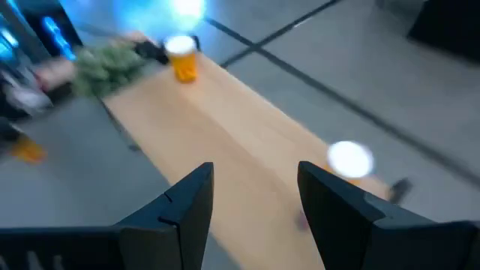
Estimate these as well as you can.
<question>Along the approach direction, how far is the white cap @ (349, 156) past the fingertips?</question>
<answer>134 millimeters</answer>
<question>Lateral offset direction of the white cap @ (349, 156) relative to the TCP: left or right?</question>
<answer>right</answer>
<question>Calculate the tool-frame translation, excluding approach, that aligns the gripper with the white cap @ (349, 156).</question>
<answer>105 millimeters right, then 55 millimeters down</answer>
